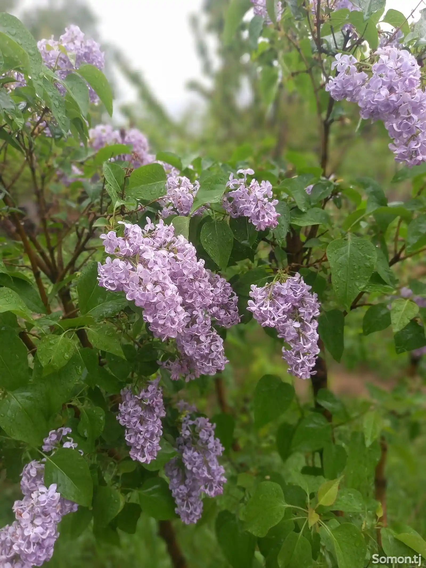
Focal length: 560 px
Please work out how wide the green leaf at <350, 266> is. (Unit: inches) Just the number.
1.8
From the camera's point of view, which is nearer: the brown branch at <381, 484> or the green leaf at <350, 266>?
green leaf
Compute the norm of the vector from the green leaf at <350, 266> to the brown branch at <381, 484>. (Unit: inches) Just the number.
20.4
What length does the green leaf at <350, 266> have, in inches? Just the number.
2.9
